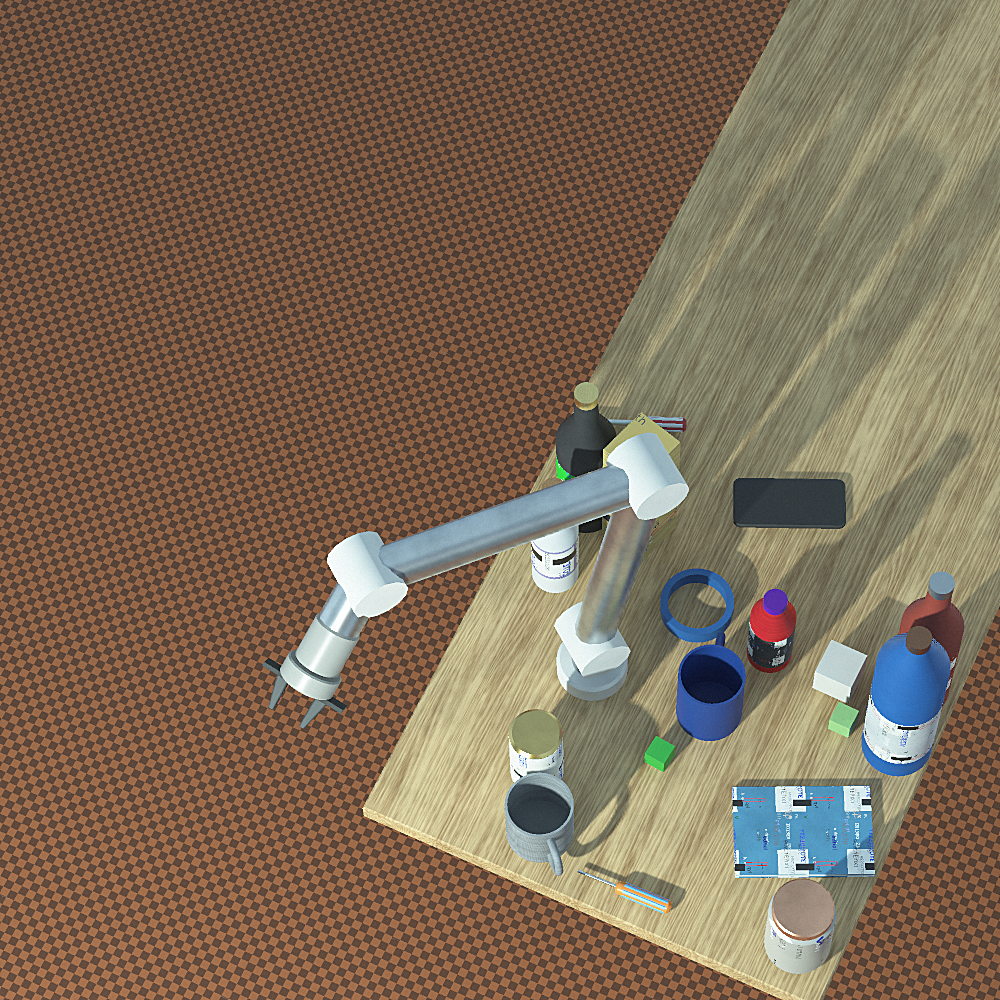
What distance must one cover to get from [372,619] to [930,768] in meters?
0.909

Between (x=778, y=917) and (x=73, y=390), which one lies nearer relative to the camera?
(x=778, y=917)

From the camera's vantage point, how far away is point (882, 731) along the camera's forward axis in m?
3.909

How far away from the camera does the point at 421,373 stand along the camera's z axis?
534.2 centimetres

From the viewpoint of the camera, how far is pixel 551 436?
5281 millimetres

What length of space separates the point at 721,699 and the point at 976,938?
100.8 cm

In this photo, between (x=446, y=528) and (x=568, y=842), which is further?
(x=568, y=842)

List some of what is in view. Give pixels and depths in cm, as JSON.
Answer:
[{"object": "cube", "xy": [843, 719], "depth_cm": 401.3}, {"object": "can", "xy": [536, 744], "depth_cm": 390.4}]

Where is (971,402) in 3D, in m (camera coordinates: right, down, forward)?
(0.621, -0.128, 4.249)

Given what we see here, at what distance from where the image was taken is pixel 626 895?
3.928m

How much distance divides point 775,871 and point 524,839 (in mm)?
311

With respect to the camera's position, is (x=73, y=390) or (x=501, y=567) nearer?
(x=501, y=567)

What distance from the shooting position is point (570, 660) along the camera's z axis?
4051 mm

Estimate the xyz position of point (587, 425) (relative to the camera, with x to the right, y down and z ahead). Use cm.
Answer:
(10.8, -9.2, 396.4)

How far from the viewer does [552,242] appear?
5454mm

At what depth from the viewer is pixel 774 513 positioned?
417.0 centimetres

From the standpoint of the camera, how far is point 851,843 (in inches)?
155.70

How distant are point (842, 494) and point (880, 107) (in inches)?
24.20
